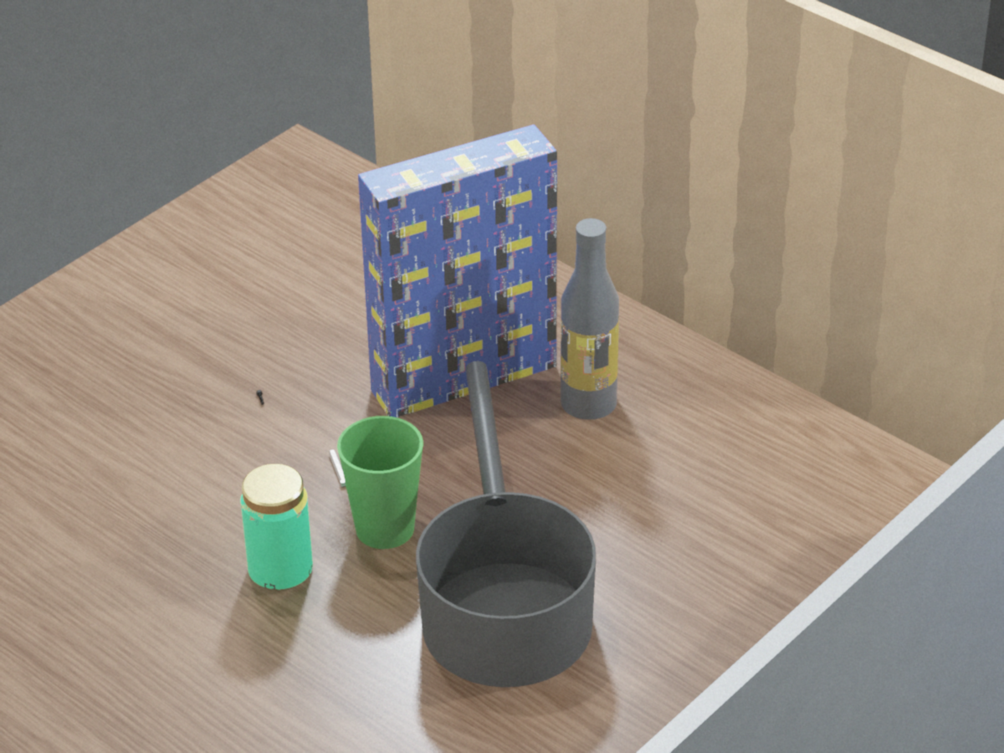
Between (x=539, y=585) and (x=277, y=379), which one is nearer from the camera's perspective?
(x=539, y=585)

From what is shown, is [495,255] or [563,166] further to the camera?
[563,166]

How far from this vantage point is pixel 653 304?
3048mm

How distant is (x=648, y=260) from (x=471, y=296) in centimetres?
43.6

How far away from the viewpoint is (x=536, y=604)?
2472 mm

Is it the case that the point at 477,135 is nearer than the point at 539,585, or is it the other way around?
the point at 539,585

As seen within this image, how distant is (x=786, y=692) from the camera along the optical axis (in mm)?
2158

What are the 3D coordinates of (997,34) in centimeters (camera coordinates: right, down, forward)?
(77.5, -53.4, 397.4)

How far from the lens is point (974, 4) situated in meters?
4.48

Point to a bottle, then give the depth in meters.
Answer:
(589, 330), 2.605 meters

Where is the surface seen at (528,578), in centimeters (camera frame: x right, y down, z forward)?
(2.6, 19.9, 249.9)

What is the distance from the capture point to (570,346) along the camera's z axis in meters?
2.63

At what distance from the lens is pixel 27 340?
2.80 metres

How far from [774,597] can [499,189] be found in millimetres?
492

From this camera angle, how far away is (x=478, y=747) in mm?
2338

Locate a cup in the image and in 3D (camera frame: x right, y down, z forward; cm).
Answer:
(381, 478), at (-11.6, 9.8, 246.1)

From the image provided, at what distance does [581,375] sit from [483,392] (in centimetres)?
14.9

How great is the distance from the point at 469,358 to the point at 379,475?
0.880ft

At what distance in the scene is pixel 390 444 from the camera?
8.313 feet
